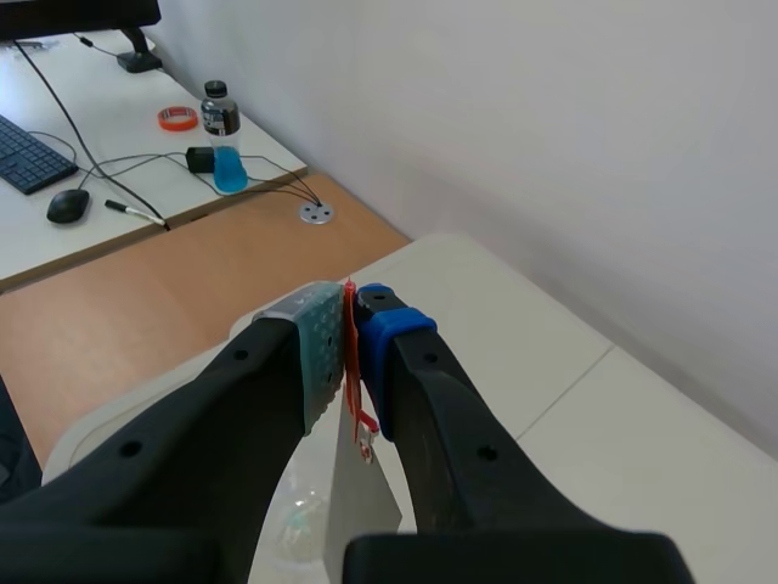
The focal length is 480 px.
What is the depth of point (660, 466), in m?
0.459
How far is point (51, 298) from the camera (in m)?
0.783
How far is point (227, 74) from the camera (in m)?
1.215
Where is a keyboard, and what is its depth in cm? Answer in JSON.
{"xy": [30, 167], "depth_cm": 97.1}
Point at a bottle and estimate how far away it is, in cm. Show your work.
Pixel: (220, 110)
Edges: (215, 80), (233, 193)
Apparent span = √((233 - 215)² + (193 - 80)²) = 114 px
Physical span ≈ 22.6 cm
Distance from the camera = focal length × physical span / apparent span = 480 × 22.6 / 114 = 95.2 cm
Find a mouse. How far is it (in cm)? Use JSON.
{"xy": [68, 203], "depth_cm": 89.6}
